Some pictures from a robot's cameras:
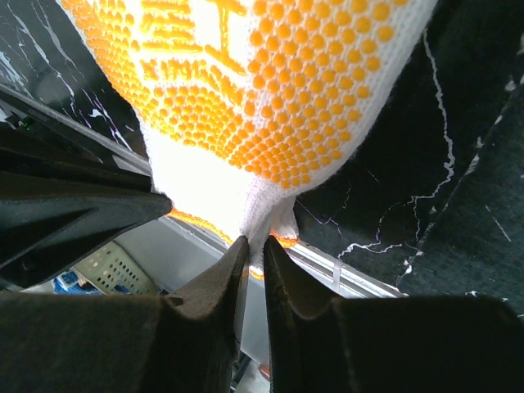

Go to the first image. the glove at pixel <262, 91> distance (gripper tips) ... 0.080 metres.
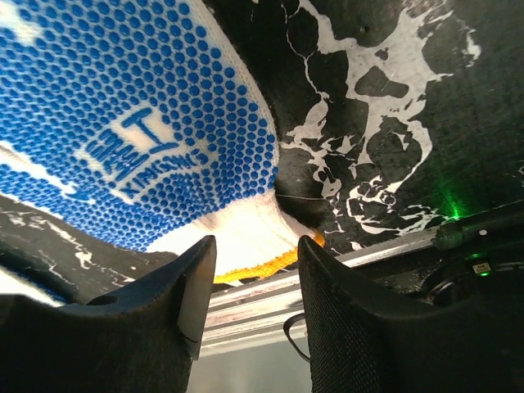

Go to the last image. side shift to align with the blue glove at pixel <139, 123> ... 0.041 metres left.
